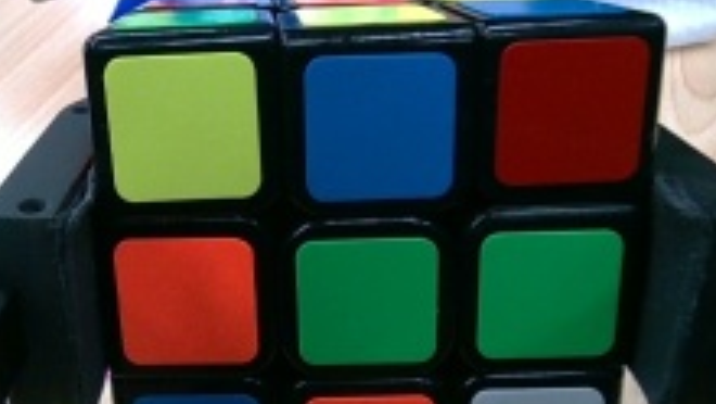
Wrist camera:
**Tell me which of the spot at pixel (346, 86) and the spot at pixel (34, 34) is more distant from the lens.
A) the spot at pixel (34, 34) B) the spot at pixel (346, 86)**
A

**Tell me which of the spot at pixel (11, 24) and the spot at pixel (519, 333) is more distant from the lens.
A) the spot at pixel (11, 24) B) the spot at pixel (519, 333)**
A

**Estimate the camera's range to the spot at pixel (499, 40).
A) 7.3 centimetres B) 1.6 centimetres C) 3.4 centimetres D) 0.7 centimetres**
A

